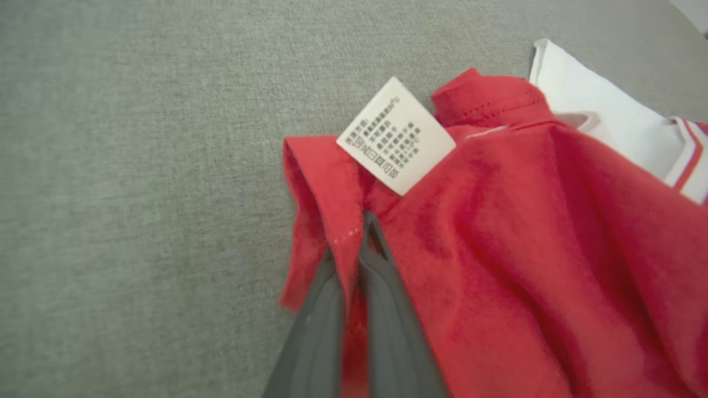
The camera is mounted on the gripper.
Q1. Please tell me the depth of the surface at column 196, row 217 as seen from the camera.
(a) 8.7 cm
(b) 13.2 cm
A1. a

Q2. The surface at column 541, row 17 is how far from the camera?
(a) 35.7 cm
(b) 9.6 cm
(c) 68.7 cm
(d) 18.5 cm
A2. d

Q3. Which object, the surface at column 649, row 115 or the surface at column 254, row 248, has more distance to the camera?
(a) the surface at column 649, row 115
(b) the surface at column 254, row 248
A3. a

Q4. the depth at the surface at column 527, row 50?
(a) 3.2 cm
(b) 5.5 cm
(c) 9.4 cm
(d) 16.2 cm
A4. d

